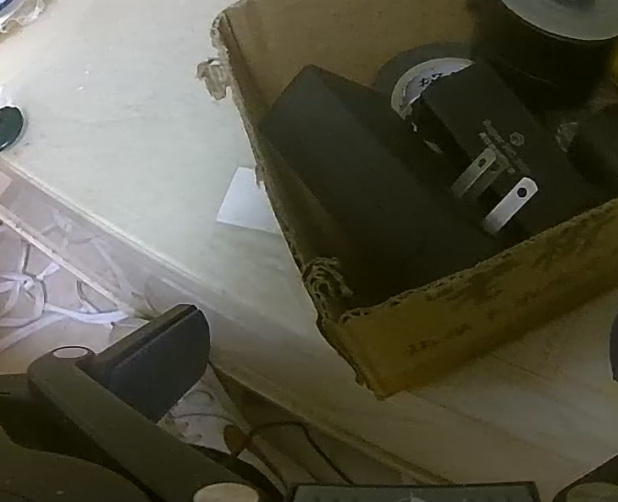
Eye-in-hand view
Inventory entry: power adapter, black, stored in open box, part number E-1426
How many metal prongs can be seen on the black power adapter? Two metal prongs can be seen on it.
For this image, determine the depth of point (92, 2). 14.2 inches
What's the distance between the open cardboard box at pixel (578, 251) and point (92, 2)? 12.9 inches
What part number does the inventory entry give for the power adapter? E-1426
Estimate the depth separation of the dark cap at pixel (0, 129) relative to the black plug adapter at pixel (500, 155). 4.8 inches
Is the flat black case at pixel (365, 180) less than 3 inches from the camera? No
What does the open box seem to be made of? It seems to be made of cardboard.
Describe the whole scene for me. An open brown box with worn edges sits on a pale surface and holds several black items, including a power adapter and some round objects. Dark gripper parts show along the bottom of the view. Light-coloured cords lie in a tangle below the edge of the surface on the left.
